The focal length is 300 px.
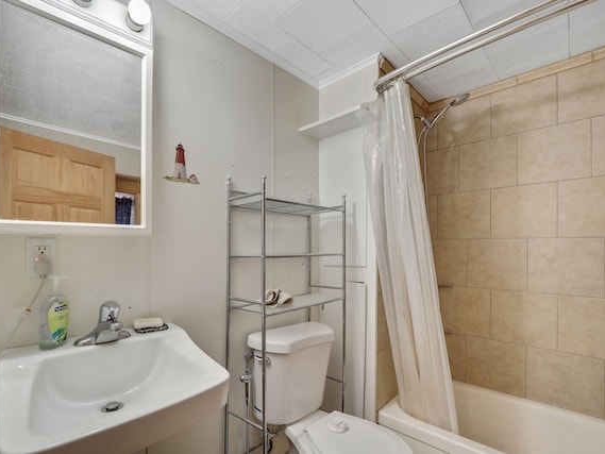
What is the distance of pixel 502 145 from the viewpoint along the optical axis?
180cm

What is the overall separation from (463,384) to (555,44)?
1.91 meters

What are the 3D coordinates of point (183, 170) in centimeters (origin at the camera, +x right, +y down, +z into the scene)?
(-50, -24, 124)

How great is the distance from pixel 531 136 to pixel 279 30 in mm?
1485

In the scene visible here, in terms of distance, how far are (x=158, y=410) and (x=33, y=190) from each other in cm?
72

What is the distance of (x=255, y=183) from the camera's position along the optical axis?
1536 millimetres

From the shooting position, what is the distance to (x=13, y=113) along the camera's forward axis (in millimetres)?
825

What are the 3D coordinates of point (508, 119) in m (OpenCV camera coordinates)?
(1.20, -0.62, 1.78)

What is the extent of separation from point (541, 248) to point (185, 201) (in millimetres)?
1858

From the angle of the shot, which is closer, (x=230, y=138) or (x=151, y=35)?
(x=151, y=35)

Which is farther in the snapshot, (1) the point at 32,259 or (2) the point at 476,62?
(2) the point at 476,62

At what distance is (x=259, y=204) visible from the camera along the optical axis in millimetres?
1451

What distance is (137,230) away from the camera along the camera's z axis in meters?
1.03

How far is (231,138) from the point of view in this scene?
1441 mm

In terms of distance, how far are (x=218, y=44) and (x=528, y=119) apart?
172 centimetres

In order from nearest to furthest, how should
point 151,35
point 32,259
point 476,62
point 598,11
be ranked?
point 32,259, point 151,35, point 598,11, point 476,62

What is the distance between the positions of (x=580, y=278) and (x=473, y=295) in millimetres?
500

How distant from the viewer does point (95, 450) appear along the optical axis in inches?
22.7

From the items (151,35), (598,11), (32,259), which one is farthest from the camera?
(598,11)

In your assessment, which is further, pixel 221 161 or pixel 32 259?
pixel 221 161

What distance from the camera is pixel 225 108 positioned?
4.68ft

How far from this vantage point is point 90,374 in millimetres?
895

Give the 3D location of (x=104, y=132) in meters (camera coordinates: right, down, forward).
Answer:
(-0.68, -0.32, 1.00)
